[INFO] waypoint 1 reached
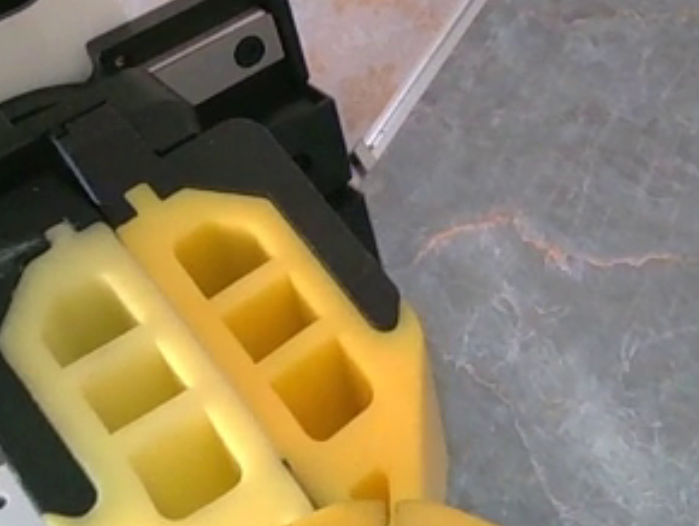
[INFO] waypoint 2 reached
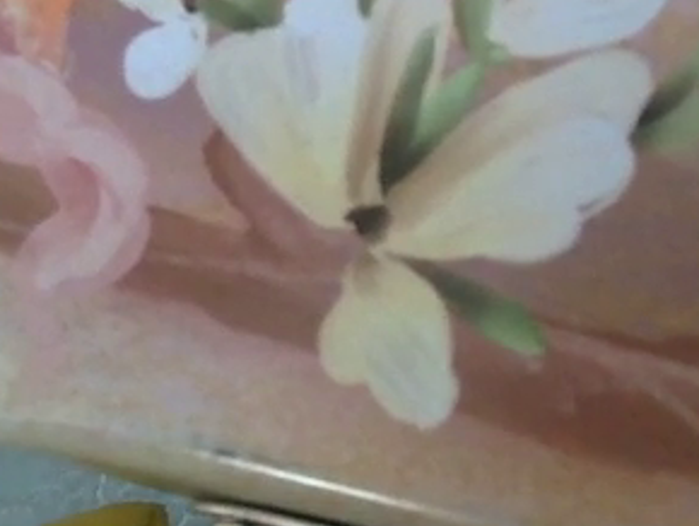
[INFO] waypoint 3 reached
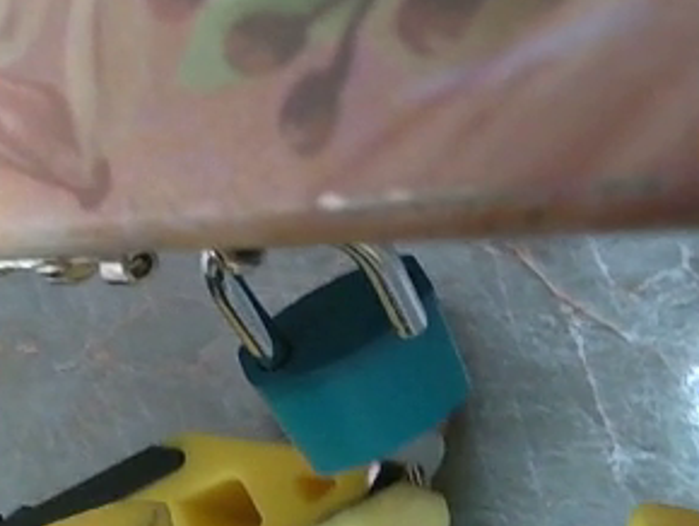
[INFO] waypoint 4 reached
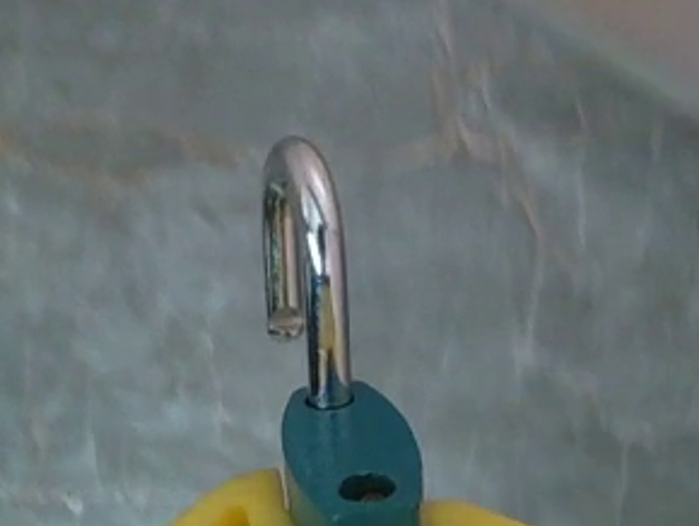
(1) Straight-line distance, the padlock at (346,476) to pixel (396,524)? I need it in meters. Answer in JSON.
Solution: {"answer_m": 0.007}
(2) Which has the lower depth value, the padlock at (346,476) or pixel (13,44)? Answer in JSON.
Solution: {"answer": "padlock at (346,476)"}
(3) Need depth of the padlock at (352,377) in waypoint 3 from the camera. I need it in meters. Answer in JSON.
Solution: {"answer_m": 0.118}
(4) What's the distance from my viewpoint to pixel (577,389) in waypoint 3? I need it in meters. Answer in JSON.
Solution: {"answer_m": 0.141}
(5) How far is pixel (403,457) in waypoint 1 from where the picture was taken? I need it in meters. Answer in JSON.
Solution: {"answer_m": 0.113}
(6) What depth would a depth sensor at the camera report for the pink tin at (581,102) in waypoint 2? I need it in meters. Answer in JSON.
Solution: {"answer_m": 0.055}
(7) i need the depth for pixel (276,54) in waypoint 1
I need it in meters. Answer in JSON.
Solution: {"answer_m": 0.166}
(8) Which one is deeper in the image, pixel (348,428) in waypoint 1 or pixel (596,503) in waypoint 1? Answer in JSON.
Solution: {"answer": "pixel (596,503) in waypoint 1"}
